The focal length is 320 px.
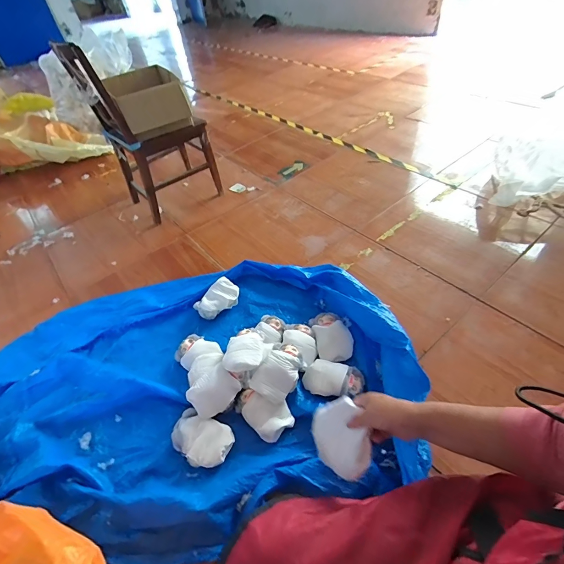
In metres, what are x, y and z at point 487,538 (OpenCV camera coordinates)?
(0.245, 0.305, 0.386)

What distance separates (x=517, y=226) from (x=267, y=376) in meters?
1.373

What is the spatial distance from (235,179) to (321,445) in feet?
5.211

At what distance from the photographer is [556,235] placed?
1415 millimetres

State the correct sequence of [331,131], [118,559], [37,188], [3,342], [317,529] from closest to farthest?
[317,529] < [118,559] < [3,342] < [37,188] < [331,131]

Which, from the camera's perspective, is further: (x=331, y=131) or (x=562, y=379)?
(x=331, y=131)

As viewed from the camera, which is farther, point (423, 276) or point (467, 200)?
point (467, 200)

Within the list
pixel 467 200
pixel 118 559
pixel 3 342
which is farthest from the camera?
pixel 467 200

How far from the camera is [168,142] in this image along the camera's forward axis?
153.8 cm

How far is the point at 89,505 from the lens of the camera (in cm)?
84.1

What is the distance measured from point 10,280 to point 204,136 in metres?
1.113

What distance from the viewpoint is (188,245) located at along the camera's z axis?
152.6 centimetres

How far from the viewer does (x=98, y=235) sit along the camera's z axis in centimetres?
162.8

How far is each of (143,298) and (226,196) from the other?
75.7 cm

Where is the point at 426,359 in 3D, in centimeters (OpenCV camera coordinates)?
(46.4, 24.9, 104.0)

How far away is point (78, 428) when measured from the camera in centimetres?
98.2

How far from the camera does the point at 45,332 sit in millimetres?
1210

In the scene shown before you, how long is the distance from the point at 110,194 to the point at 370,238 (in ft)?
4.850

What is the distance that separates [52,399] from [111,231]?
0.874 meters

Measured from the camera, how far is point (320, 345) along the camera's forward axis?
1.077 m

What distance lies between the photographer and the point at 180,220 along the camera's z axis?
1.662m

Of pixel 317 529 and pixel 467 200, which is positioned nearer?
pixel 317 529

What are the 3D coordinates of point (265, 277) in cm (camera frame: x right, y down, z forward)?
(-6.8, -1.8, 132.2)
